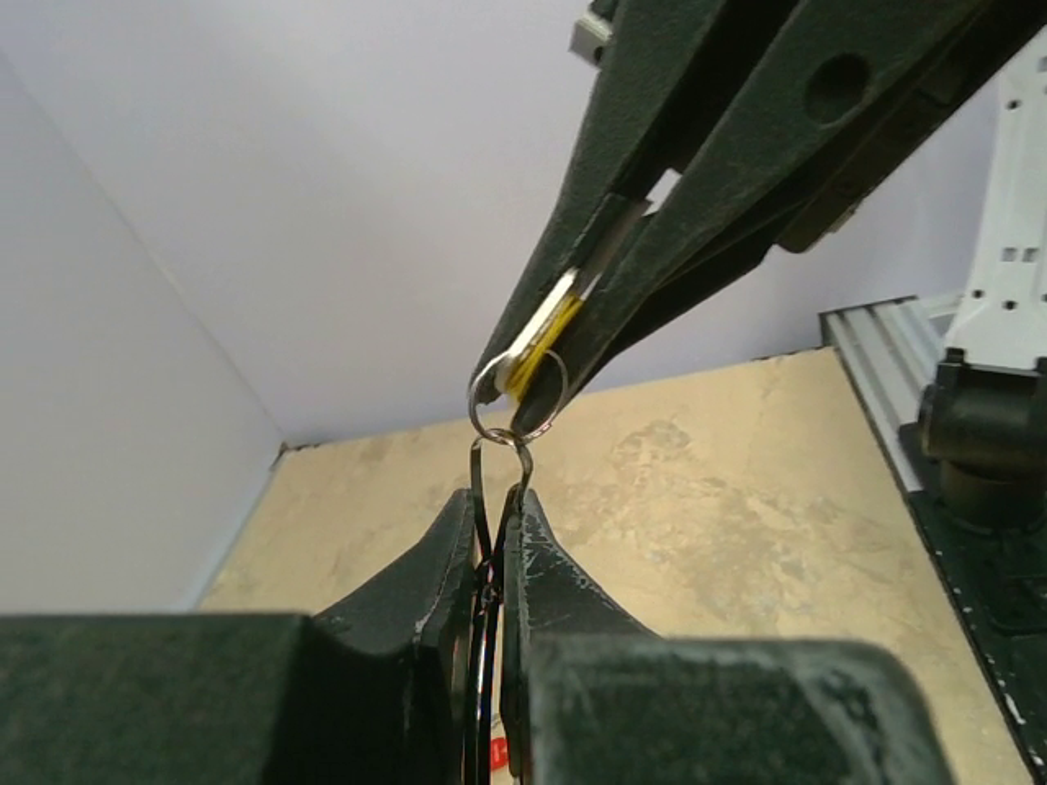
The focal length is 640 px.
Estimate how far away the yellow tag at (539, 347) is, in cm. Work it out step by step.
Physical size ≈ 2.1 cm
Edges: (510, 394), (573, 296)
Apparent size = √((573 − 510)² + (394 − 296)²) = 117 px
Distance from the camera = focal length × physical size / apparent size = 640 × 2.1 / 117 = 11.5 cm
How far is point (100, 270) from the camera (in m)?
0.69
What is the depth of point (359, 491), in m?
0.76
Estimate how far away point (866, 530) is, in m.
0.50
